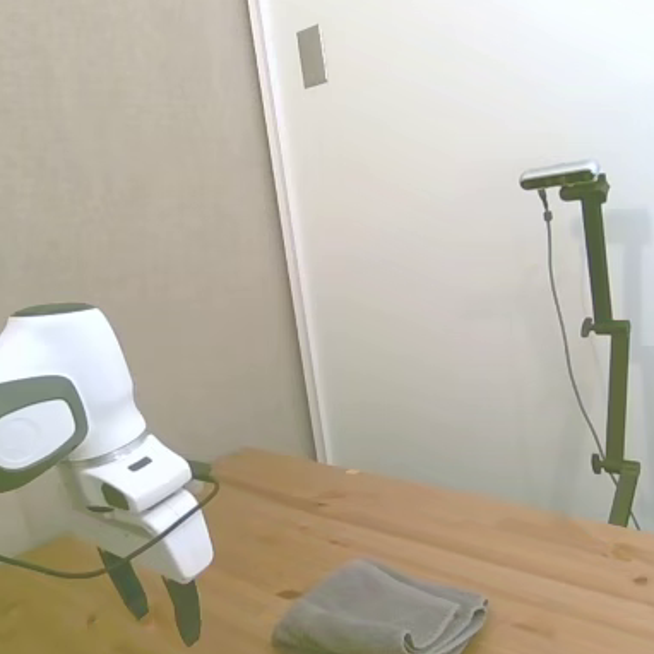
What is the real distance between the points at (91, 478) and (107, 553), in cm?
14.7
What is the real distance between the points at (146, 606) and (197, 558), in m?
0.18
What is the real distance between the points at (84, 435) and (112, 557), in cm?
19.4
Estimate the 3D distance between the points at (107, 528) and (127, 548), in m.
0.03
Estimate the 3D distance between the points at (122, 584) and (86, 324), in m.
0.29
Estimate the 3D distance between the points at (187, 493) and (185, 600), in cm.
11.9
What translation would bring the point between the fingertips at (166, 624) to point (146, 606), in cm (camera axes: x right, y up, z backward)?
-2.9, 0.8, -2.7
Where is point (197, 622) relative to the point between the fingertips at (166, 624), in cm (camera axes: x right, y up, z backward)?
3.9, 1.3, 3.2
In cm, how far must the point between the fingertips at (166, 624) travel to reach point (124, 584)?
6.1
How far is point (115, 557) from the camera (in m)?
0.69
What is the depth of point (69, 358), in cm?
55.9
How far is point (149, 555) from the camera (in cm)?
61.9
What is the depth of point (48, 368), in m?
0.55
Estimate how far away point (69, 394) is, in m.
0.54
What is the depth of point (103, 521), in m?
0.66
